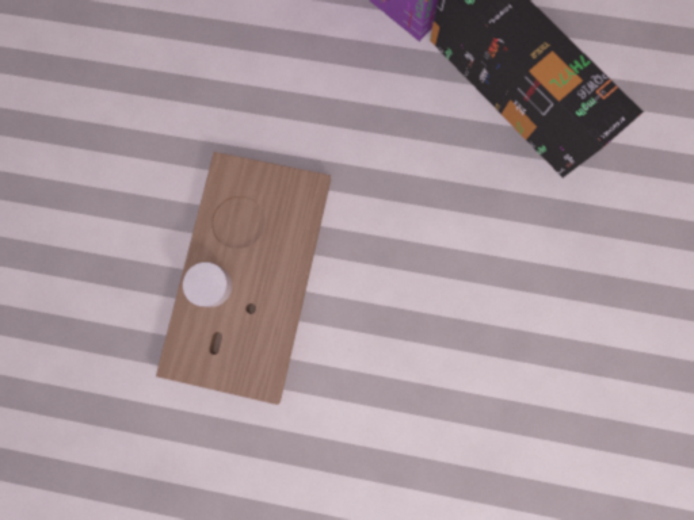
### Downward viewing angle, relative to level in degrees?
82

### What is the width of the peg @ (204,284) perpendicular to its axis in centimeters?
3.2

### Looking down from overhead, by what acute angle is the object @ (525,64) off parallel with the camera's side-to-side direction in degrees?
49

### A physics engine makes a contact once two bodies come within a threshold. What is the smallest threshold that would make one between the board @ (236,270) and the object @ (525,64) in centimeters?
13.7

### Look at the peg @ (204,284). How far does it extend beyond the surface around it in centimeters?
1.6

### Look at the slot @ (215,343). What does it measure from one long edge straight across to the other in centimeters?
0.8

